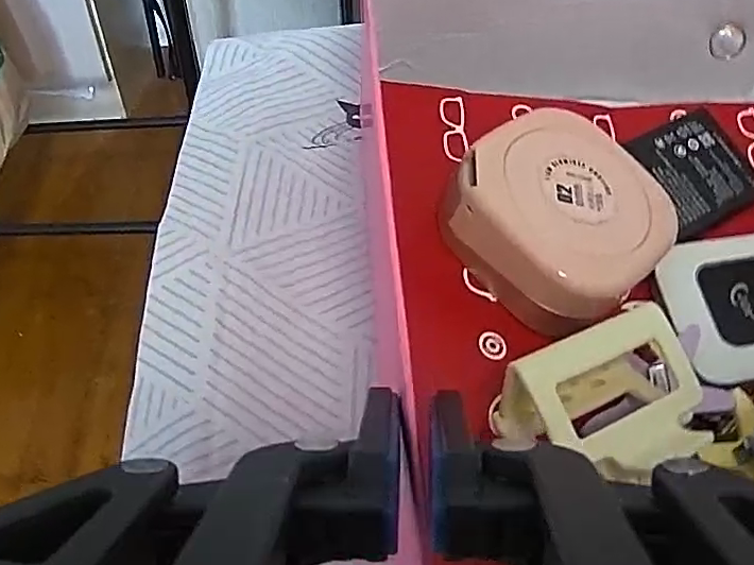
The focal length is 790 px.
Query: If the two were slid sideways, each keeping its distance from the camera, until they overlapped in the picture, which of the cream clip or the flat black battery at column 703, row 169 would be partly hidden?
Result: the flat black battery
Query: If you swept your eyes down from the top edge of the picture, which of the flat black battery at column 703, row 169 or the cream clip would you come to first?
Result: the flat black battery
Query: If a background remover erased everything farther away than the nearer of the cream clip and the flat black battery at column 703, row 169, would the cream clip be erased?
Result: no
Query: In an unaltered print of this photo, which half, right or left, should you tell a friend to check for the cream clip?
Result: right
